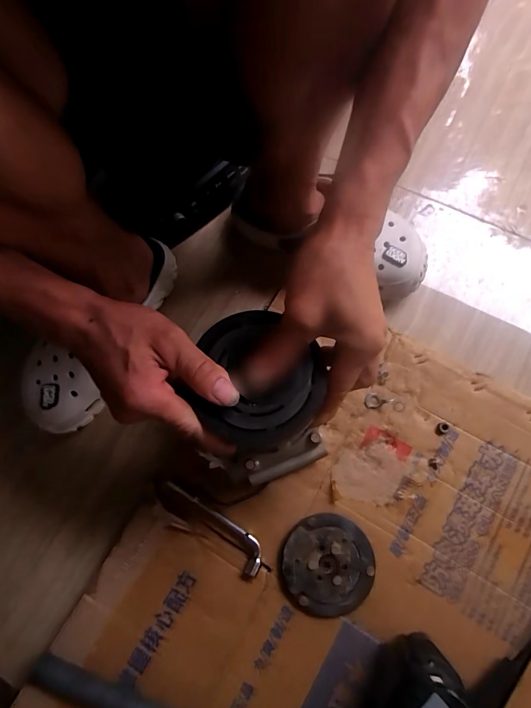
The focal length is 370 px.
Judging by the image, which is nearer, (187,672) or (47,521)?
(187,672)

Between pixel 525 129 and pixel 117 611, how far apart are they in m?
0.852

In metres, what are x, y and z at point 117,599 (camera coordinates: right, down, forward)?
(-0.161, 0.267, 0.396)

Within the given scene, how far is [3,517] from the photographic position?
444 millimetres

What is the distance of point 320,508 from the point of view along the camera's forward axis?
0.423 m

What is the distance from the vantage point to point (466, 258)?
0.509m

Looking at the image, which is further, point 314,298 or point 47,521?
point 47,521

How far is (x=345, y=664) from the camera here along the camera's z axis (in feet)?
1.245

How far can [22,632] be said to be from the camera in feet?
1.310

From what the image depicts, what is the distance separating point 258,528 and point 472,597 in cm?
24.3

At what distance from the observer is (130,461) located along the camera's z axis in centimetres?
44.9

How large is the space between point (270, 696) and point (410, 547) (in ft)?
0.697

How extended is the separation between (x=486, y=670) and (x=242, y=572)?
26.8 cm

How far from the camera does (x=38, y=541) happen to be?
432 mm

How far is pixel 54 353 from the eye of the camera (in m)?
0.452

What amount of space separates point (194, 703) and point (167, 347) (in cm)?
38.6

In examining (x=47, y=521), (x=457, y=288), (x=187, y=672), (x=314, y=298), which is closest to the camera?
(x=314, y=298)

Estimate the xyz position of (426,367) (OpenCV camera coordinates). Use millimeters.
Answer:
(204, 18, 458)

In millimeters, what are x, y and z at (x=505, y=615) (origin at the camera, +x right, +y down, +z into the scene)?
(257, 279, 379)

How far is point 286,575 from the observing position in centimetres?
39.2

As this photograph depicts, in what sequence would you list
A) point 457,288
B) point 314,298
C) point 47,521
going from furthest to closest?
1. point 457,288
2. point 47,521
3. point 314,298

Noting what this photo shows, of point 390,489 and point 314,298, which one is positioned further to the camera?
point 390,489

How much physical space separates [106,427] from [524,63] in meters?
0.845
